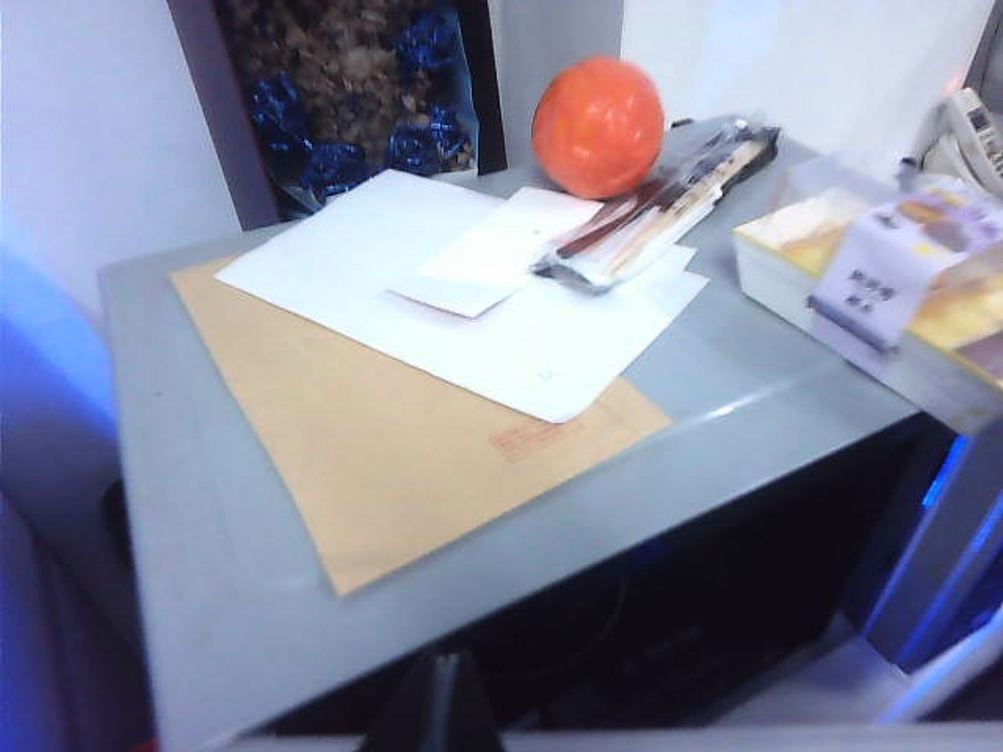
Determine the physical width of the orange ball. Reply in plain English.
roughly 7.2 centimetres
